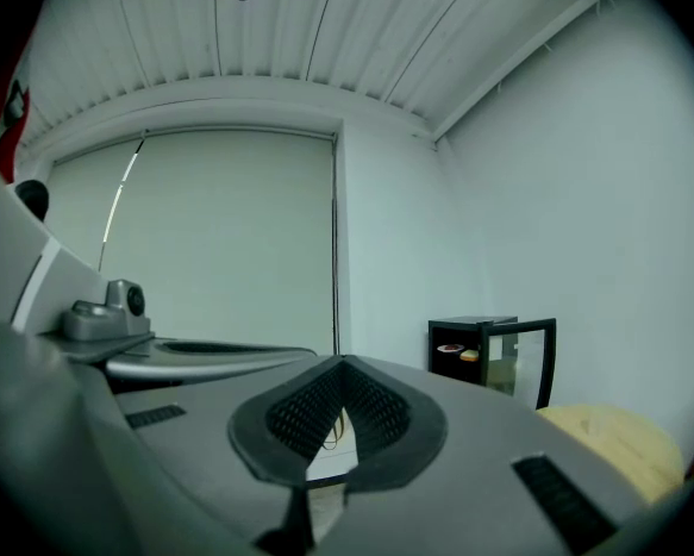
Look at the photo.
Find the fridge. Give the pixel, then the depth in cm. x=492, y=349, 62 cm
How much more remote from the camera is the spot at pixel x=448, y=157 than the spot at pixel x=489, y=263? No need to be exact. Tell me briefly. Around 24 cm deeper.
